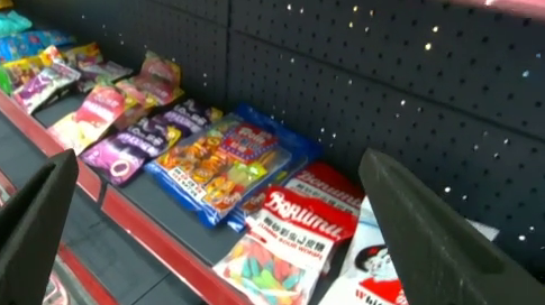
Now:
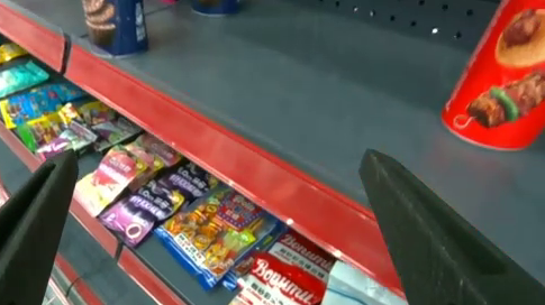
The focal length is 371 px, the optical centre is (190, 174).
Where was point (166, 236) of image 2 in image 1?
[159, 171]
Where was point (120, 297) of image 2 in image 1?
[111, 266]
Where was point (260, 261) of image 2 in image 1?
[274, 194]
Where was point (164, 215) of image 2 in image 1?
[157, 152]
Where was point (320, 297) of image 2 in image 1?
[351, 232]
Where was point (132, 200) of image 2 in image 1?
[119, 137]
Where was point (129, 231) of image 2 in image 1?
[115, 168]
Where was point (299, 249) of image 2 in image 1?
[319, 185]
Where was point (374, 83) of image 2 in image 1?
out of view
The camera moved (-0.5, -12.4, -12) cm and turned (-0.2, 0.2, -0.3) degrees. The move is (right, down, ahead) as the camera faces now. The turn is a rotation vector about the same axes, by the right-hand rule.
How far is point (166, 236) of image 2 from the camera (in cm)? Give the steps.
In image 1: (159, 171)
Lens distortion: small
Without the rotation = (159, 171) rotated by (0.2, -0.2, 0.3) degrees = (158, 170)
Disparity in y = 170 - 236 = -66 px
Pixels from centre = 170 - 174 = -4 px
Depth = (focal length · move down - pixels from centre · move ahead) / disparity = (371 · (-12.4) - (-4) · (-12)) / (-66) = (-4600.4 - 48) / (-66) = -4648.4 / (-66) = 70.4 cm
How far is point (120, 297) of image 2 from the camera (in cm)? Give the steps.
In image 1: (111, 266)
Lens distortion: small
Without the rotation = (111, 266) rotated by (0.2, -0.2, 0.3) degrees = (109, 264)
Disparity in y = 264 - 297 = -33 px
Pixels from centre = 264 - 174 = 90 px
Depth = (focal length · move down - pixels from centre · move ahead) / disparity = (371 · (-12.4) - 90 · (-12)) / (-33) = (-4600.4 - (-1080)) / (-33) = -3520.4 / (-33) = 106.7 cm
